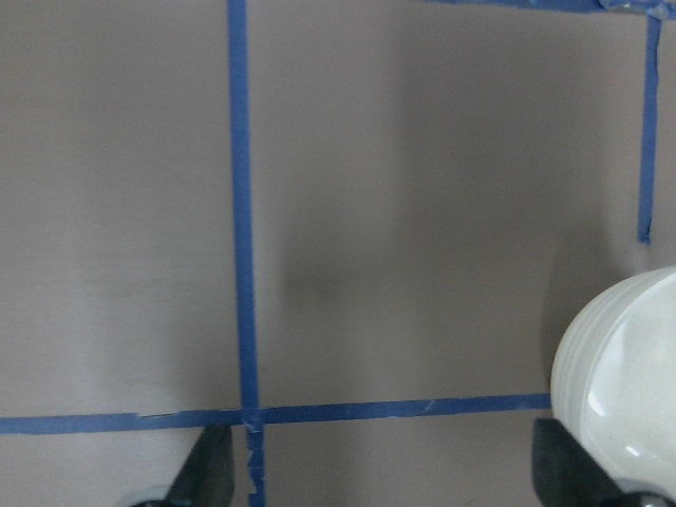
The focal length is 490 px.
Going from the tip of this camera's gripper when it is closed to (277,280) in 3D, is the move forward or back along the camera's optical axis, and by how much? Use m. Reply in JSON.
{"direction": "forward", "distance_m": 0.115}

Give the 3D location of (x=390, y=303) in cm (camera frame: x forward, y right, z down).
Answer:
(28.5, 2.9, 2.8)

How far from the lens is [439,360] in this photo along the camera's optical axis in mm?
292

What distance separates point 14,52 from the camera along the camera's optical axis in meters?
0.25

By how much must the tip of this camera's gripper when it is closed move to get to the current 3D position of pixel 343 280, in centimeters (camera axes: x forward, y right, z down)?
(12.0, -1.1, -4.3)

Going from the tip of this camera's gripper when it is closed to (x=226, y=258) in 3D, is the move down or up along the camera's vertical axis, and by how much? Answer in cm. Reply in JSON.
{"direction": "up", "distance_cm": 5.6}

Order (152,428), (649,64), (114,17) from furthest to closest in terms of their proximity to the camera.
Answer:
(649,64) > (152,428) > (114,17)

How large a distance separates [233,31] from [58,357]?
199 mm

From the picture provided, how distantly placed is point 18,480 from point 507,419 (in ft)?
0.93

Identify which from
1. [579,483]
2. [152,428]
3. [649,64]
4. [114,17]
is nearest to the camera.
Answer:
[579,483]

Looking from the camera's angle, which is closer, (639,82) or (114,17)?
(114,17)

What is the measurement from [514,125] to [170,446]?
0.886 ft

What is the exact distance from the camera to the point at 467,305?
11.48 inches

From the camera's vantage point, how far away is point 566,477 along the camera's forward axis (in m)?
0.12

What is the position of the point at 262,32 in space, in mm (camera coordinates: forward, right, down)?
(263, -42, -120)

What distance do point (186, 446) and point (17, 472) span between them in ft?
0.30

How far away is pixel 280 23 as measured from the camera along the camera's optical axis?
0.865ft

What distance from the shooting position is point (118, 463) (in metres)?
0.27

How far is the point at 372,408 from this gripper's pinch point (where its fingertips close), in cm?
13.4

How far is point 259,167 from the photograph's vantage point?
0.27 meters

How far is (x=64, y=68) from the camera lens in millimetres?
252

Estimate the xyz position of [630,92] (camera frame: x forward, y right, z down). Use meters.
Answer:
(0.294, 0.174, -0.098)

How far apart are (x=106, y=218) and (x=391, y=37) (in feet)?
0.60

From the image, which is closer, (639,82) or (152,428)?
(152,428)

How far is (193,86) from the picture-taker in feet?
0.86

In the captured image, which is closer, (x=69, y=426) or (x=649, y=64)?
(x=69, y=426)

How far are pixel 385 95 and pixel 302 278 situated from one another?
113 mm
